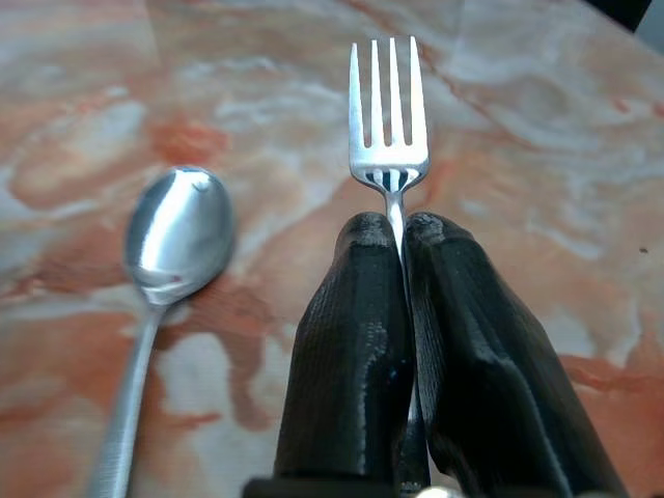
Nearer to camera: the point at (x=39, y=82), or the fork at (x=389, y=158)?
The fork at (x=389, y=158) sits closer.
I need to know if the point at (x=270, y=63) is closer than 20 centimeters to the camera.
no
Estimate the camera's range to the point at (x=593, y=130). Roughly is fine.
Around 27 centimeters.
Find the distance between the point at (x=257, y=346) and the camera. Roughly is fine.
Approximately 14 centimeters.
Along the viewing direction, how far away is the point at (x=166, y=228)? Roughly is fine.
It's roughly 16 centimeters from the lens.
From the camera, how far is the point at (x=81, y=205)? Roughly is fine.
I'd estimate 19 centimeters.
